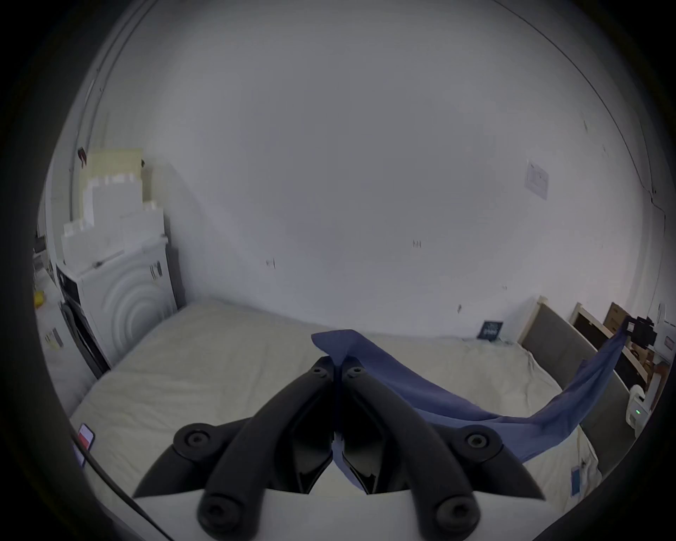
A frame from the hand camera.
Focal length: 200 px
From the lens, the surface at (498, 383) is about 62.0 centimeters away.
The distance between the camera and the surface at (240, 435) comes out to 4.4 centimeters.
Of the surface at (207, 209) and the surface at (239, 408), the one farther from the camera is the surface at (207, 209).
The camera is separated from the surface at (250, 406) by 48.5 centimeters.
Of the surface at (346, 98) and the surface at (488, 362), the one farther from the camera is the surface at (488, 362).
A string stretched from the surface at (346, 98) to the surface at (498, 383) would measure 140.9 centimeters.
